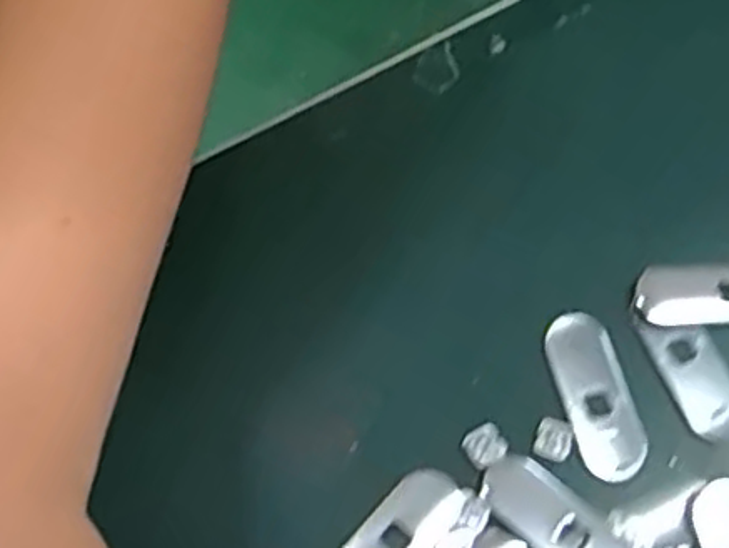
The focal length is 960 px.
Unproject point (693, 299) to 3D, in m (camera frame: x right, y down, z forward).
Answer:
(0.103, 0.008, 0.303)

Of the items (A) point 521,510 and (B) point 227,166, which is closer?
(A) point 521,510

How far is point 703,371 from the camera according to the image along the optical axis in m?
0.295

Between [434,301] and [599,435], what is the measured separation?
0.064m

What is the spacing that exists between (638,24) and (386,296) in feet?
0.466

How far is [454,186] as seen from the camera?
12.49 inches

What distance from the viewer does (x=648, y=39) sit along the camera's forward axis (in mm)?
346

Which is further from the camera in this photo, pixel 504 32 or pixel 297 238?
pixel 504 32

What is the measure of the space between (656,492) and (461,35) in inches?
6.60

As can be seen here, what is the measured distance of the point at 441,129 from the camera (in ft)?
1.070

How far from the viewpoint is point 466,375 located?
0.289 m

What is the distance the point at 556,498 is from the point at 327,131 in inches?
5.42

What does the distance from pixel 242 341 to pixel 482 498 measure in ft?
0.276

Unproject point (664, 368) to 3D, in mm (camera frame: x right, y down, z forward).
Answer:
(92, 29, 296)

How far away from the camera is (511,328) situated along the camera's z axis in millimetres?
298

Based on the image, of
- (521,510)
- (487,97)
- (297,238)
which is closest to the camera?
(521,510)

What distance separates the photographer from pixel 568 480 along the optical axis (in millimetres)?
280

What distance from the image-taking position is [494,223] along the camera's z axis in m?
0.312

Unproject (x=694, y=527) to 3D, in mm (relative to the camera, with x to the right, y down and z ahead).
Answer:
(94, 72, 275)

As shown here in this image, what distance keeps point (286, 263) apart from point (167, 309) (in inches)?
1.54

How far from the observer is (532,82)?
1.103 feet

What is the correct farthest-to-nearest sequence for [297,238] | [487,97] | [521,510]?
[487,97], [297,238], [521,510]
